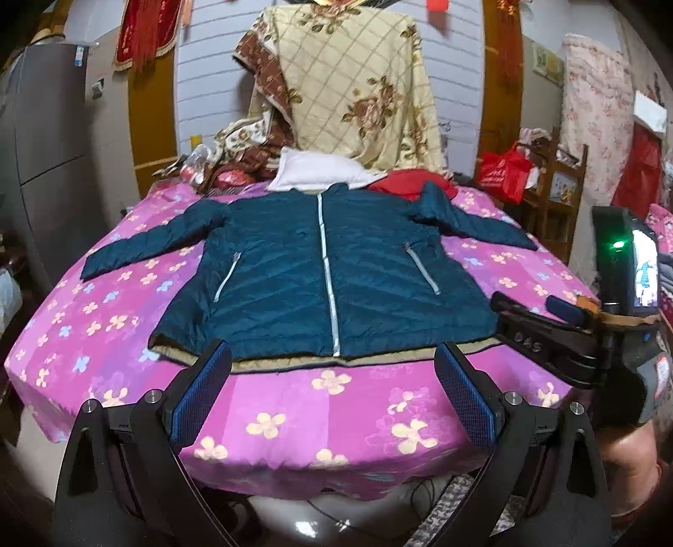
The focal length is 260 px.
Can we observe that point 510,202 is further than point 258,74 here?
Yes

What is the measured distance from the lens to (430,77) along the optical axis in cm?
105.9

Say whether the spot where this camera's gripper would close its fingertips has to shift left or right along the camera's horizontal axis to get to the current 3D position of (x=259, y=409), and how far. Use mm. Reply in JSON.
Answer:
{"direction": "left", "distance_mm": 82}

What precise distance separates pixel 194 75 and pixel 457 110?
4.930 ft

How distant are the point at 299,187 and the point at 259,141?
410 millimetres

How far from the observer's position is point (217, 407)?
248 millimetres

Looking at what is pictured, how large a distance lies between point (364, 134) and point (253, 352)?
1.111 metres

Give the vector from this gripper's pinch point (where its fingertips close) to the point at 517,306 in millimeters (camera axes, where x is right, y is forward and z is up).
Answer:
(140, 29, 11)

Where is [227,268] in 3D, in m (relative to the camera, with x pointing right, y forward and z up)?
(-0.192, 0.447, 0.014)

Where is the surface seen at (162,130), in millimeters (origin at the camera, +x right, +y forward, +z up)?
(-953, 1054, 814)

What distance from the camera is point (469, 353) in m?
0.318

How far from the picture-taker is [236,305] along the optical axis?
35.5cm

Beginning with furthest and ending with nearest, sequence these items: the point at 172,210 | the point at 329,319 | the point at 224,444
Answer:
the point at 172,210 → the point at 329,319 → the point at 224,444

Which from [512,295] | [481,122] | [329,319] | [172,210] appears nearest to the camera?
[329,319]

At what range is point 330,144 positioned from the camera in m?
1.154

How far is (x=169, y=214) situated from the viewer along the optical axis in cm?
73.0

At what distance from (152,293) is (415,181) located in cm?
88.1

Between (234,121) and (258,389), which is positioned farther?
(234,121)

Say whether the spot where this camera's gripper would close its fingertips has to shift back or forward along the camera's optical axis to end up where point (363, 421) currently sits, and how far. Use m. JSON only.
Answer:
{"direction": "forward", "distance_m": 0.116}

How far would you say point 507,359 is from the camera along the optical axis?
0.995 feet

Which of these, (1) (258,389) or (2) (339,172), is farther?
(2) (339,172)

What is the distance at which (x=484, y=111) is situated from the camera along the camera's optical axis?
113.4cm

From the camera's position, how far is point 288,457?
0.687 ft

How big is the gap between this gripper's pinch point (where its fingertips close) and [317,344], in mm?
182

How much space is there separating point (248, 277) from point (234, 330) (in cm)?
12.1

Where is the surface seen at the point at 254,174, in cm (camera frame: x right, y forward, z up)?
(-34.4, 104.1, 44.4)

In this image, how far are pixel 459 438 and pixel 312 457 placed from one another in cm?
16.0
